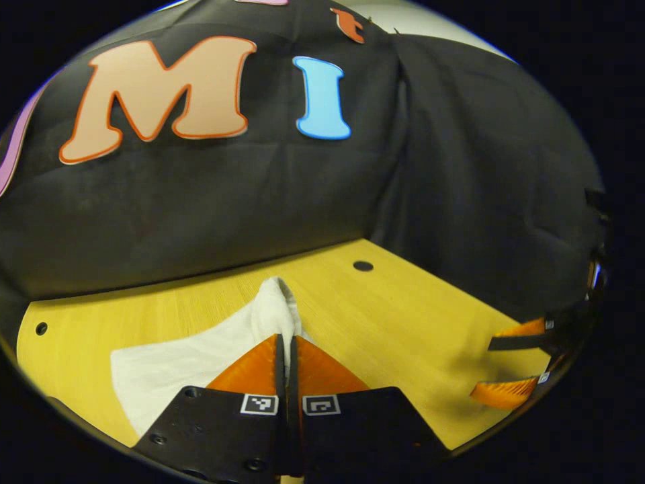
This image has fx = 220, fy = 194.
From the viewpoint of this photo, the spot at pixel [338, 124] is 18 inches away.
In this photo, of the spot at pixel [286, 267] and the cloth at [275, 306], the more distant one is the spot at pixel [286, 267].
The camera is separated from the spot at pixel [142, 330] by 10 inches.
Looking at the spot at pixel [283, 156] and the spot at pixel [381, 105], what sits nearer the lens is the spot at pixel [283, 156].
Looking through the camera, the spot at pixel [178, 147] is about 11 inches away.
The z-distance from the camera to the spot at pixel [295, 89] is 13 inches.
